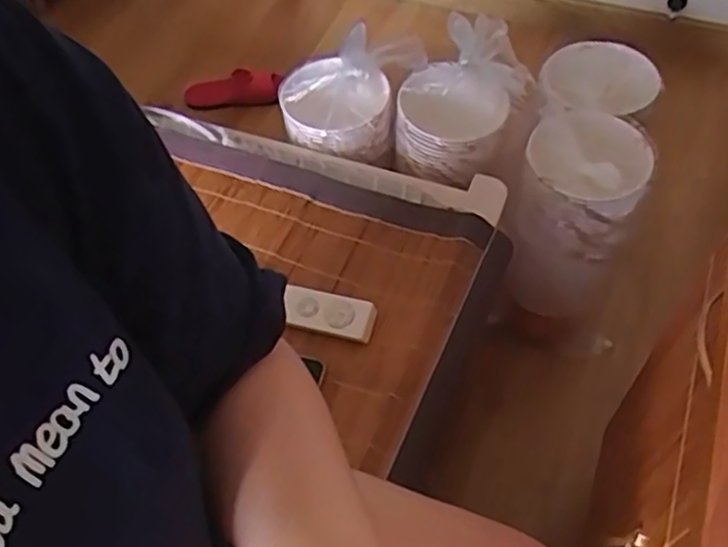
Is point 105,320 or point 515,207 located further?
point 515,207

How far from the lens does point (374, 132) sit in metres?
1.006

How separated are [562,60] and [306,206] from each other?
465 millimetres

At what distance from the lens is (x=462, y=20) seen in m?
0.982

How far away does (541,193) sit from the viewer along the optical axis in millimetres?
925

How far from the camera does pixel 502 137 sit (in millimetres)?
1005

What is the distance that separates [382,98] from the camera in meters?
1.015

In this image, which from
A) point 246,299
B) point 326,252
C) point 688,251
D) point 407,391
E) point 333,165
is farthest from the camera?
point 688,251

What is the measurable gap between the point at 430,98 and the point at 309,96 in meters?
0.181

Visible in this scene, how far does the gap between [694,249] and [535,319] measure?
0.715 metres

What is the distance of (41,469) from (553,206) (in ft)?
2.557

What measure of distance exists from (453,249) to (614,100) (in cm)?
38.9

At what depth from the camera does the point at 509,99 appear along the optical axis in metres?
0.993

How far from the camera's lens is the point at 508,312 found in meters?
1.172

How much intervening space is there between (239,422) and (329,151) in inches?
27.71

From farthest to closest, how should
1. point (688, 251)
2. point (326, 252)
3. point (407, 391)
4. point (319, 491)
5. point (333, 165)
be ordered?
point (688, 251) → point (333, 165) → point (326, 252) → point (407, 391) → point (319, 491)

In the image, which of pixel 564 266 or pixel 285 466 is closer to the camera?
pixel 285 466

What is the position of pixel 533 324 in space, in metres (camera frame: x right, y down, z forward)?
(0.288, 0.087, 1.153)

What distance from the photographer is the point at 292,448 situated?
1.129 feet

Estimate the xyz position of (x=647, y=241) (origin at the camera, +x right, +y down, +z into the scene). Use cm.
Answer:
(72.9, -8.2, 174.5)

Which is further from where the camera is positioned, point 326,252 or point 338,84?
point 338,84

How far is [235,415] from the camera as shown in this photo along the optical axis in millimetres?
353

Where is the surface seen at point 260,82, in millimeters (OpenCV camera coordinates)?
(-256, -470, 1671)
